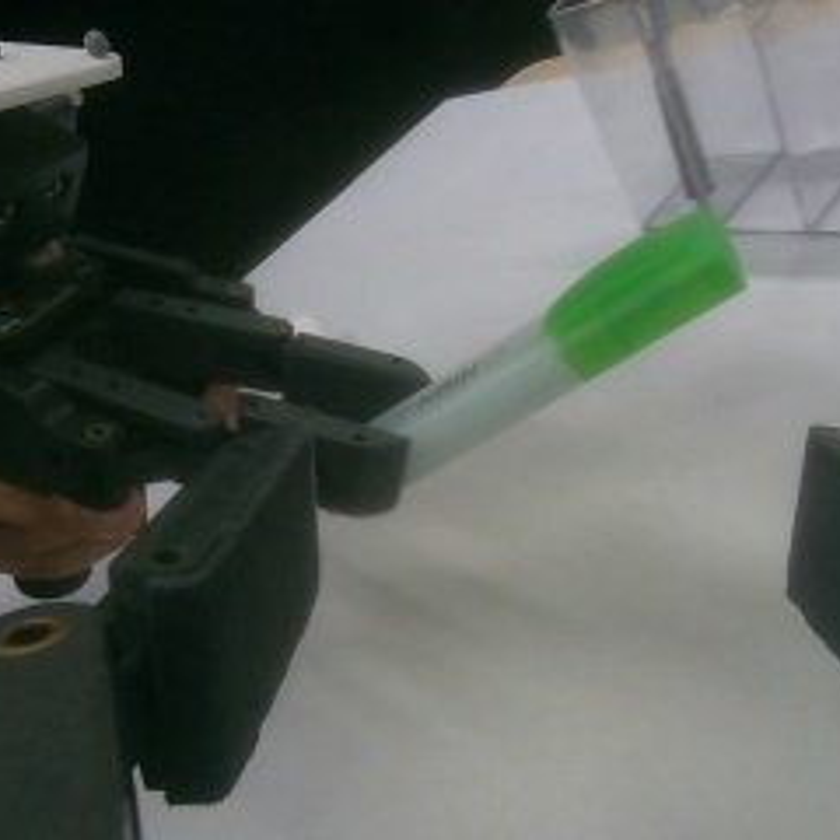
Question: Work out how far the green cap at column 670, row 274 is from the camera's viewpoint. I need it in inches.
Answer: The depth is 6in.

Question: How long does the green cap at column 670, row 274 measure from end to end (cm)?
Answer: around 4cm

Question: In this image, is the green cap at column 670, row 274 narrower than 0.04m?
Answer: yes

